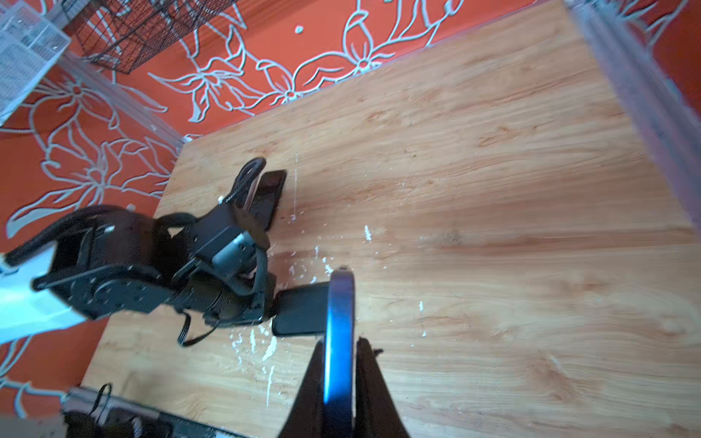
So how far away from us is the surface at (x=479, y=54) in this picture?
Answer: 48.7cm.
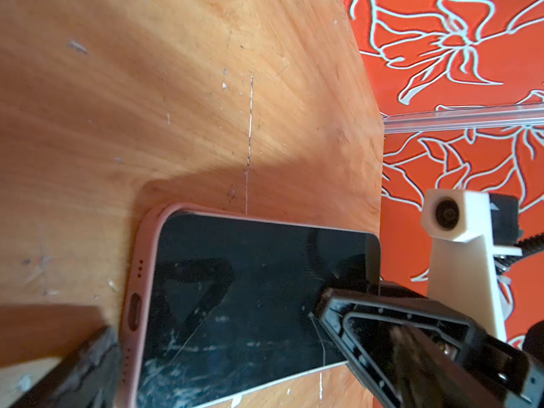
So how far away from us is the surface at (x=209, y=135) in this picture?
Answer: 13.6cm.
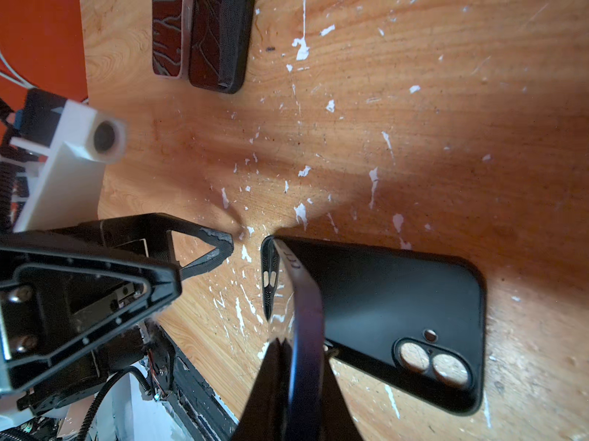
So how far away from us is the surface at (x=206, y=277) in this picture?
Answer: 28.8cm.
